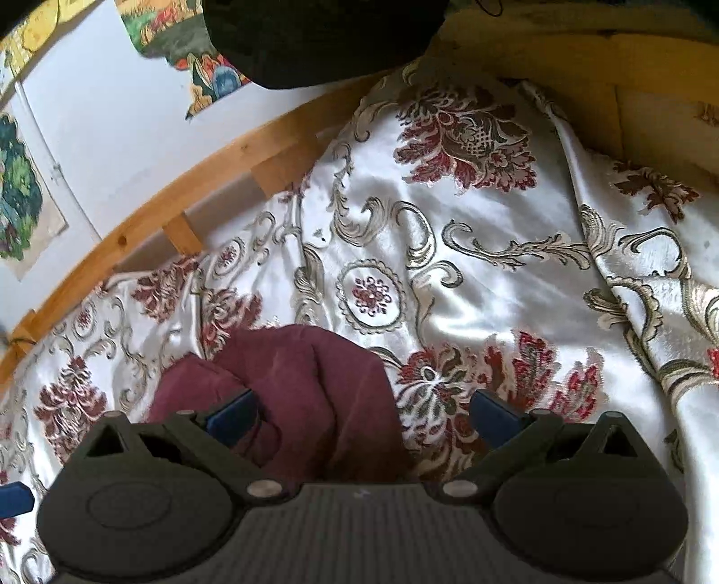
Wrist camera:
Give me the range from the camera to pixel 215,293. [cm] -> Around 41.3 cm.
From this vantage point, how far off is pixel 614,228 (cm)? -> Around 19.1 cm.
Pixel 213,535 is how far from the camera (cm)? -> Around 4.2 cm.
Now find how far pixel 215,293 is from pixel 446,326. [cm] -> Around 31.5 cm.
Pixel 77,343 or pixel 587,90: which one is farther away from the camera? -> Pixel 77,343.
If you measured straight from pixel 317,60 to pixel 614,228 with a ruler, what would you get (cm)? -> Around 28.7 cm.
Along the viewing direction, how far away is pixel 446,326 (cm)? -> Around 22.8 cm.
